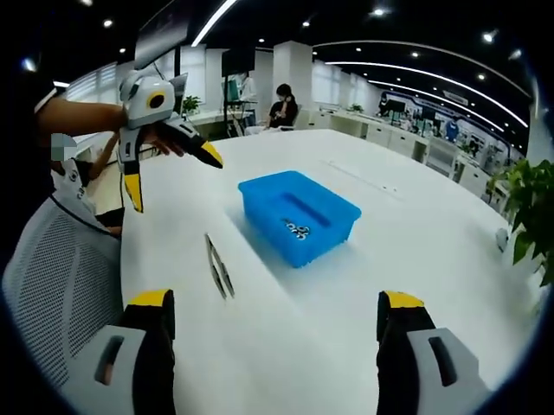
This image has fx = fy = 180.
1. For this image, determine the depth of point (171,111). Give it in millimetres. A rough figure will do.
208
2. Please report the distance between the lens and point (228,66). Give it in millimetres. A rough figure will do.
1305
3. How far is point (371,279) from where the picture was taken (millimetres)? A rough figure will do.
207
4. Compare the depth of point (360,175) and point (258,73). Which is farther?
point (258,73)
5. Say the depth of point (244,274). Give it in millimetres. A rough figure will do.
213
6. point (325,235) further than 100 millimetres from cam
yes
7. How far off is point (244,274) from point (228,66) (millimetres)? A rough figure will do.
1892
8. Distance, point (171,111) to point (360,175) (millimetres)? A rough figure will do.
484
